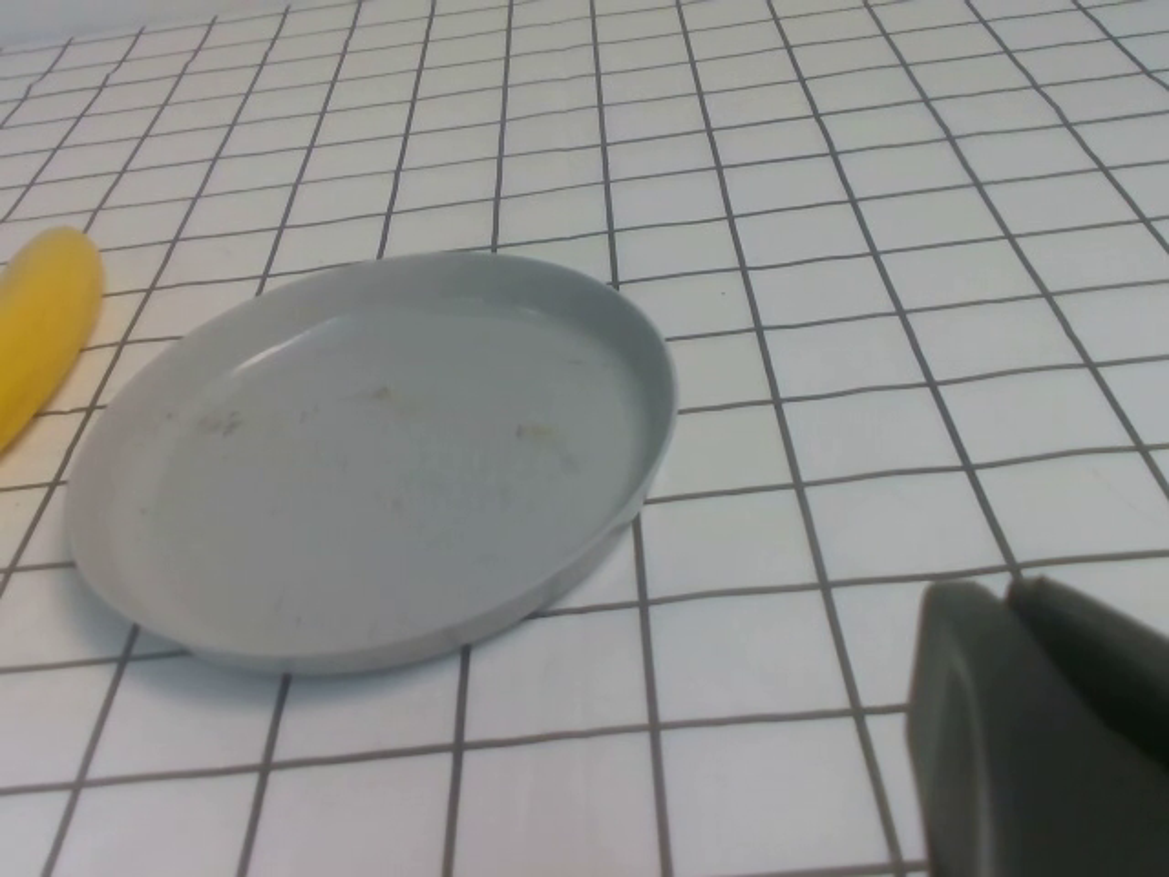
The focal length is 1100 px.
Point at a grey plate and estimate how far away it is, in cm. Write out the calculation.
Location: (366, 455)
Endpoints: (64, 517), (675, 415)
Span in pixels = √((675 − 64)² + (517 − 415)²) = 619 px
Actual span ≈ 18.8 cm
Distance from the camera = focal length × actual span / span in pixels = 1100 × 18.8 / 619 = 33.4 cm
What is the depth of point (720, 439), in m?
0.347
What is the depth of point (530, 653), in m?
0.293
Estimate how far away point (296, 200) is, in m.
0.506
